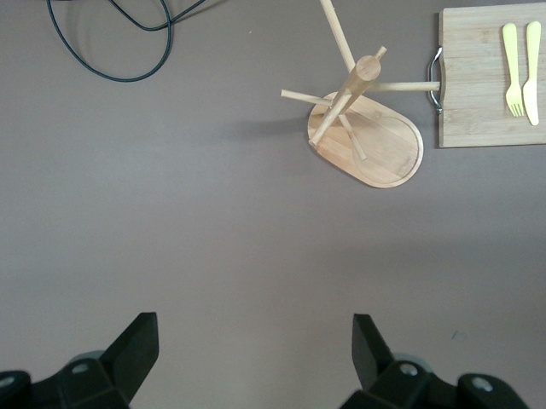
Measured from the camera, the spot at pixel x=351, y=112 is 23 in away.
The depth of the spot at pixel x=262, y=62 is 24 in.
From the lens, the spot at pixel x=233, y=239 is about 25 in away.
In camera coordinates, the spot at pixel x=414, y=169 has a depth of 24 in.
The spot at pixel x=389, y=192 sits 24 in from the camera.
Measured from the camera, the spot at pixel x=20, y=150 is 25 in away.
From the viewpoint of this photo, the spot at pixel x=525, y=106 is 23 in away.
